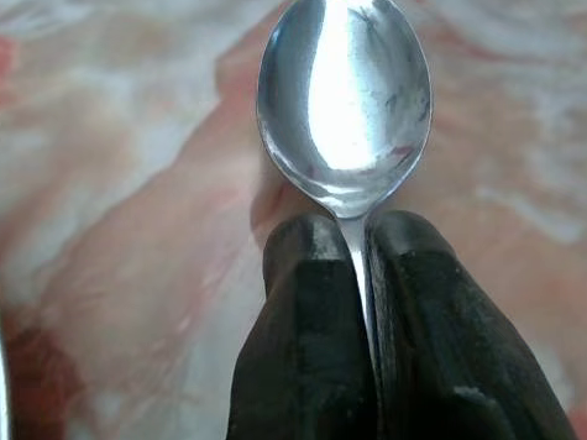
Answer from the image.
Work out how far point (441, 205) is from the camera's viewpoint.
13.8cm
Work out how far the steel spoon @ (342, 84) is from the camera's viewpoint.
12.5cm
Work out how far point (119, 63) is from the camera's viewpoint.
16.0cm
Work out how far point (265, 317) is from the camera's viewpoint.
7.9cm
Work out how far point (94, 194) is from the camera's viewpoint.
12.9cm
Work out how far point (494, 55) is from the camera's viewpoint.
18.6cm
